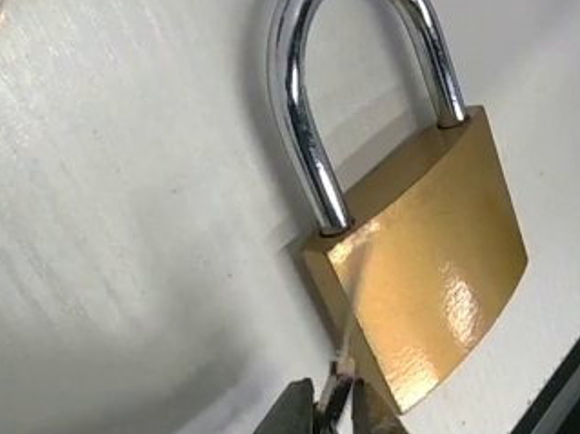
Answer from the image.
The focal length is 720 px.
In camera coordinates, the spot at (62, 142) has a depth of 4.9 in.
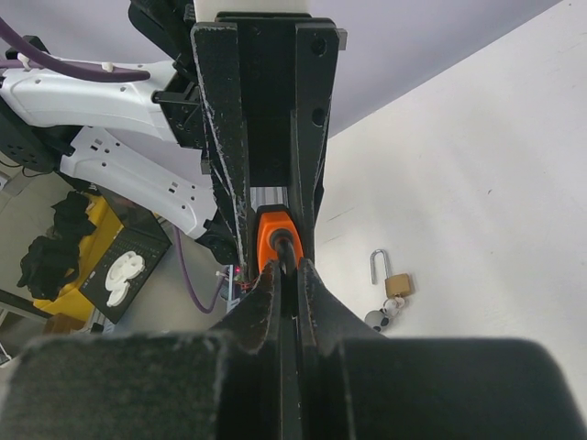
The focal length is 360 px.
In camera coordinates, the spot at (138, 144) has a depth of 30.8 in.
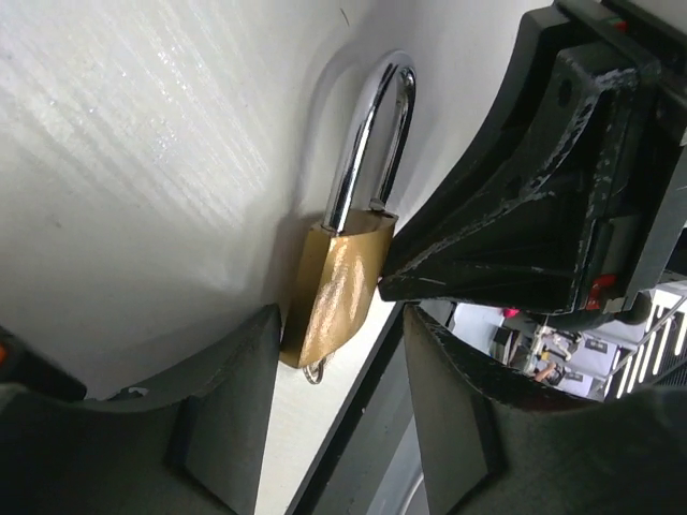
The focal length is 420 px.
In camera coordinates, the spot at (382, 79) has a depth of 5.7 in.
